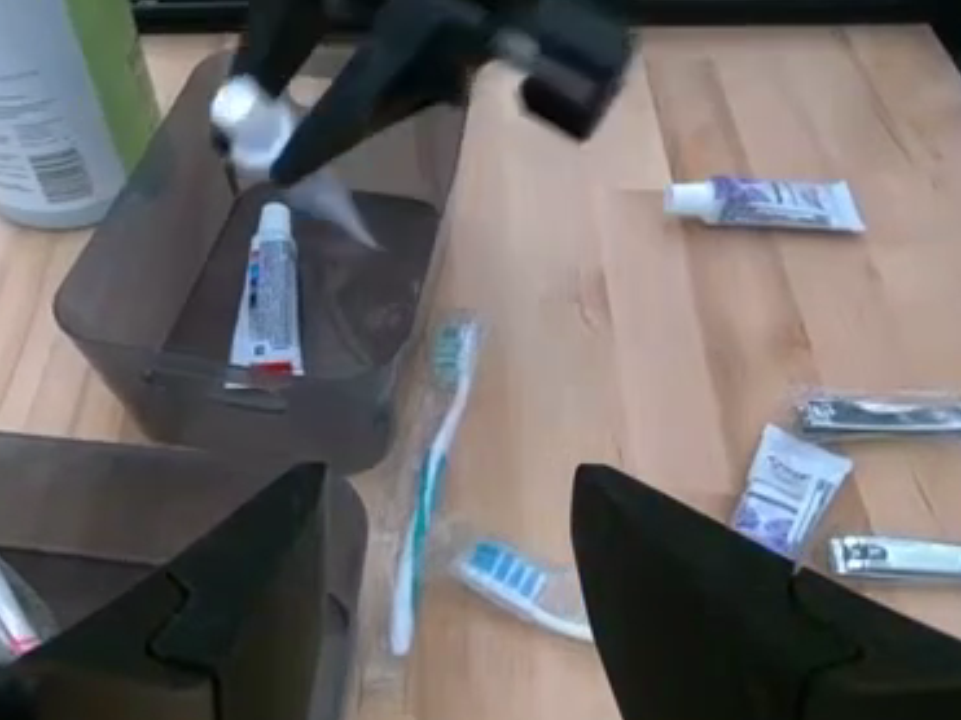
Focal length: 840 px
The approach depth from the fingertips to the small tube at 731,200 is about 338 mm.
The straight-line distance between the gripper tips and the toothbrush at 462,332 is 291 mm.
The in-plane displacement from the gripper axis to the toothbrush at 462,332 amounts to 28 mm to the right and 67 mm down.
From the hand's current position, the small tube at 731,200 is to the right.
